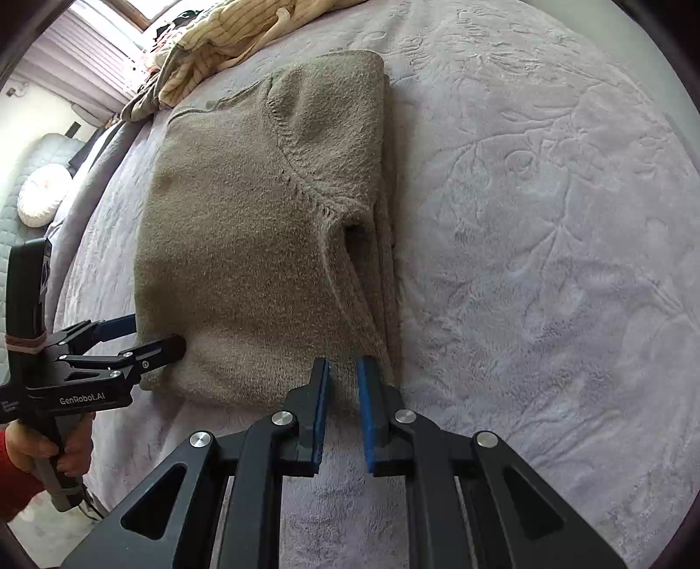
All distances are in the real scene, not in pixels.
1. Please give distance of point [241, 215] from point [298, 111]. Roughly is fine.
8 cm
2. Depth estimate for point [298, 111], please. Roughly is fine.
14 cm
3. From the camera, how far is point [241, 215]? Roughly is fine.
13 cm
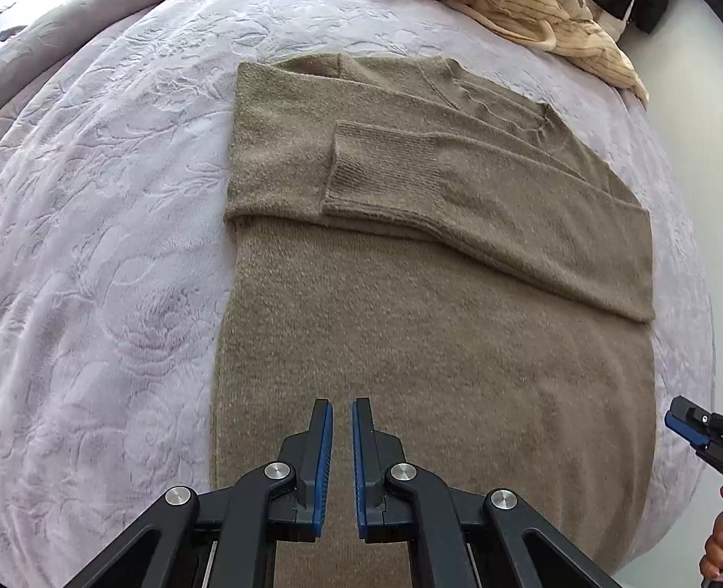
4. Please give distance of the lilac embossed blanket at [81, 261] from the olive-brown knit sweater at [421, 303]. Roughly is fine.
23 cm
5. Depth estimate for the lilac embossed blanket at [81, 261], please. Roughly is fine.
16 cm
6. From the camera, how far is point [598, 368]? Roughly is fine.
23 cm
